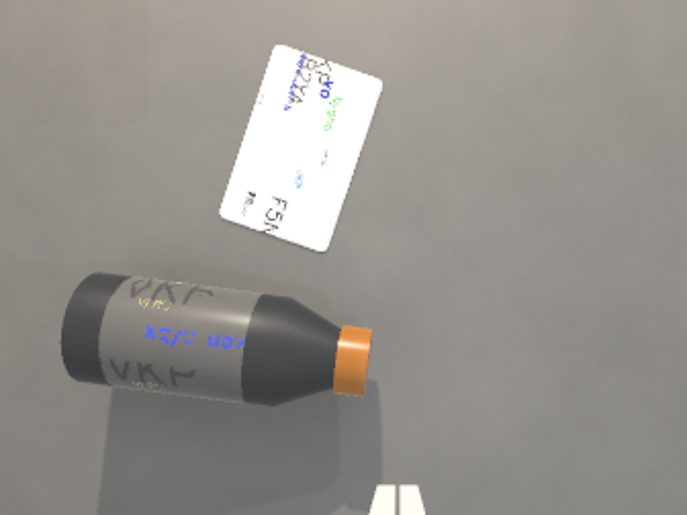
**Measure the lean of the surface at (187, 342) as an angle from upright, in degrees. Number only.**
85

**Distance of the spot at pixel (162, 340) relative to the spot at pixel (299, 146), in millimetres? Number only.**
110

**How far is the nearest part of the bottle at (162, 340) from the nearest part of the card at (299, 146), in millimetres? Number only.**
29

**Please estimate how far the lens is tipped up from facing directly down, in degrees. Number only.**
6

